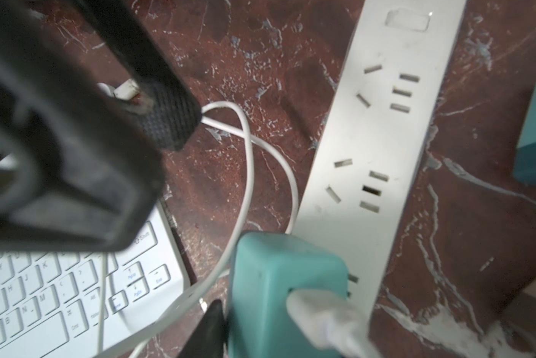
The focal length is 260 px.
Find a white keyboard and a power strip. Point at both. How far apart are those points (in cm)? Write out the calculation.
White keyboard: at (7, 311), depth ~ 17.8 cm
Power strip: at (380, 115), depth ~ 11.1 cm
Offset in the image plane ~ 25.8 cm
Depth offset = 17.8 - 11.1 = 6.7 cm
Distance = sqrt(offset in the image plane**2 + depth offset**2) = sqrt(25.8**2 + 6.7**2) = 26.7 cm
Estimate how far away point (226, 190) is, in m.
0.152
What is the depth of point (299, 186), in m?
0.141
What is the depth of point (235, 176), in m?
0.152
